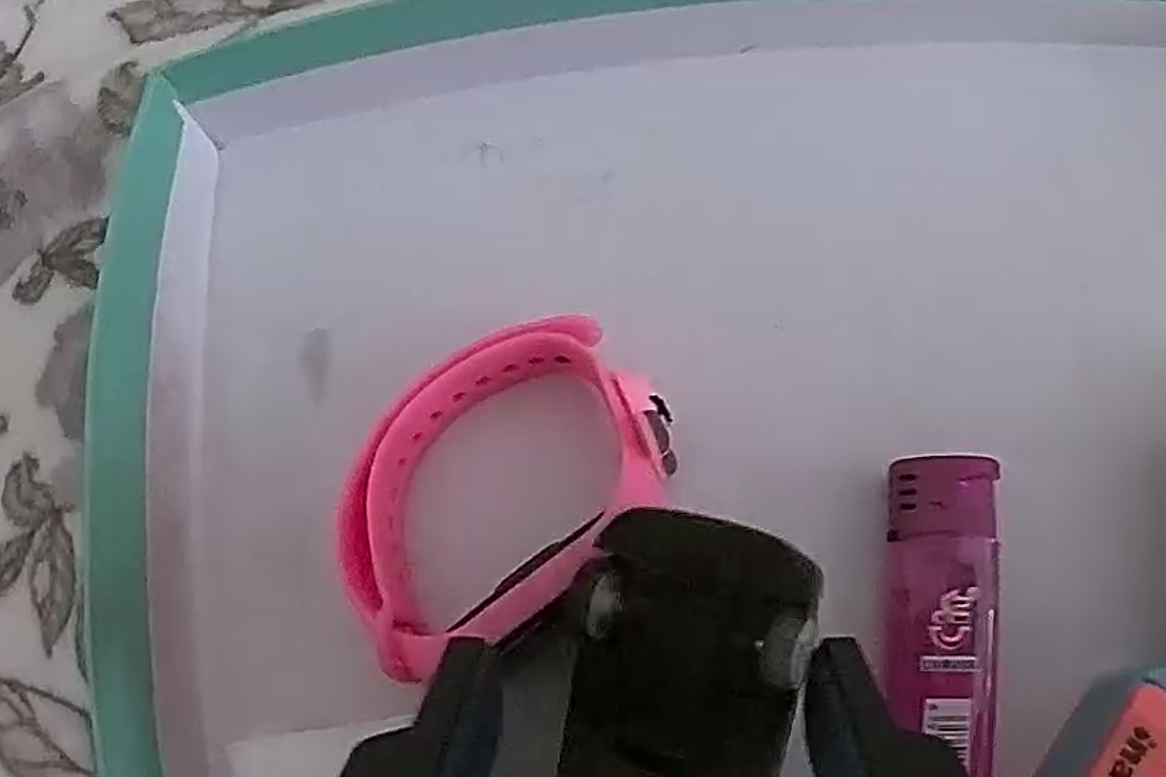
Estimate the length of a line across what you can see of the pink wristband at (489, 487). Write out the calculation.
Real span ≈ 5.9 cm
Endpoints: (352, 608), (619, 373)
Span in the image = sqrt((619 - 352)^2 + (608 - 373)^2) = 356 px
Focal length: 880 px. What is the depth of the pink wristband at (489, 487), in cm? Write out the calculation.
Depth = focal length * real span / span in the image = 880 * 5.9 / 356 = 14.6 cm
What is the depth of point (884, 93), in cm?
18.1
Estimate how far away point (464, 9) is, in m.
0.16
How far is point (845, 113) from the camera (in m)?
0.18
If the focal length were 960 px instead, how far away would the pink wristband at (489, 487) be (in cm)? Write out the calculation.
Depth = focal length * real span / span in the image = 960 * 5.9 / 356 = 15.9 cm
